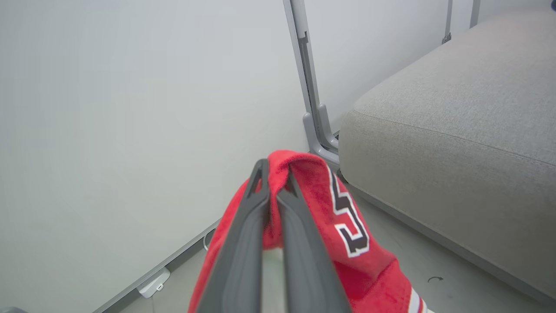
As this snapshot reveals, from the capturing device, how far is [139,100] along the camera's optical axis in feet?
1.553

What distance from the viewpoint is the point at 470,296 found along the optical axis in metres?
0.427

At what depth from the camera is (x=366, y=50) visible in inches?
33.94

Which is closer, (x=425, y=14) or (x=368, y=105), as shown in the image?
(x=368, y=105)

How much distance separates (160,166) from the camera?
54.6 cm

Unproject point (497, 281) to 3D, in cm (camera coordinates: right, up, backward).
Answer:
(47.2, -28.5, -42.7)

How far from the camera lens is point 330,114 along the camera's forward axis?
2.889 ft

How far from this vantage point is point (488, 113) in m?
0.342

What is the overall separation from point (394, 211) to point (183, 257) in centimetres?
67.8

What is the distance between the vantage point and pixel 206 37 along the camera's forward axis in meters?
0.513

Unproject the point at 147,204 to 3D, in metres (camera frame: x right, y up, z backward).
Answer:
(-0.345, -0.143, -0.554)

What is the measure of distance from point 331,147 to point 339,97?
208mm

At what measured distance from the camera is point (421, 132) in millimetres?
396

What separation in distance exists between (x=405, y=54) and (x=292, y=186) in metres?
1.236

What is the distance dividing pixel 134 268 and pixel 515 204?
0.851 metres

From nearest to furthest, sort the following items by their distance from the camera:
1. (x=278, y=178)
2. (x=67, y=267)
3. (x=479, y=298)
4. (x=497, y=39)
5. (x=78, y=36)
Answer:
1. (x=278, y=178)
2. (x=78, y=36)
3. (x=479, y=298)
4. (x=67, y=267)
5. (x=497, y=39)

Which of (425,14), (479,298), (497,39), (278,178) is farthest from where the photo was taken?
(425,14)

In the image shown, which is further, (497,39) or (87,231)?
(497,39)

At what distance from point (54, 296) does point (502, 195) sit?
95.8cm

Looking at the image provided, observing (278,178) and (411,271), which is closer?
(278,178)

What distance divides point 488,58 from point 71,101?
915mm

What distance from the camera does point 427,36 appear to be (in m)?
1.085

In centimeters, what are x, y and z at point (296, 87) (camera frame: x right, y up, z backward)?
(6.5, 21.5, -72.7)
